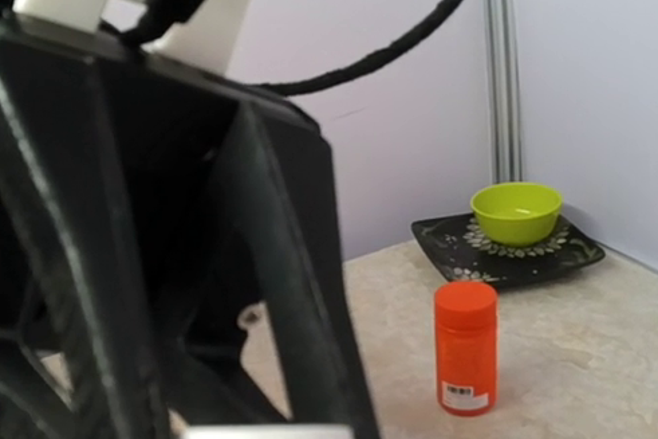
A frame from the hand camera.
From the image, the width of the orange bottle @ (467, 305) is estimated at 4.9 cm.
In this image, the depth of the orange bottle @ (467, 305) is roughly 52.7 cm.
